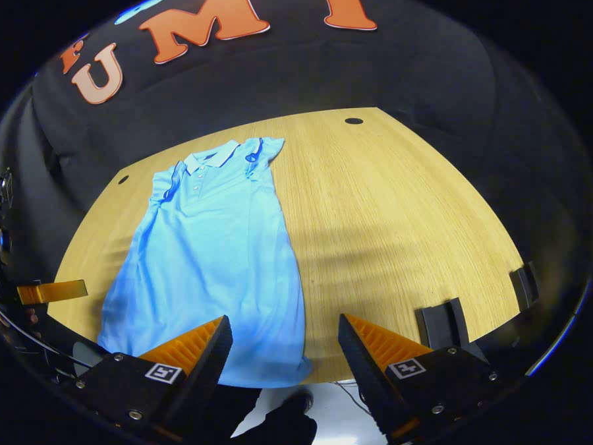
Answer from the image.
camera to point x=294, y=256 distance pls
Estimated at 0.259 m.
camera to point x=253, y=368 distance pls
Estimated at 0.165 m.
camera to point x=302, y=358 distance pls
Estimated at 0.170 m.
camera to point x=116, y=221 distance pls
Estimated at 0.391 m.
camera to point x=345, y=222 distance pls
Estimated at 0.283 m.
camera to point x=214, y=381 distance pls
Estimated at 0.078 m.
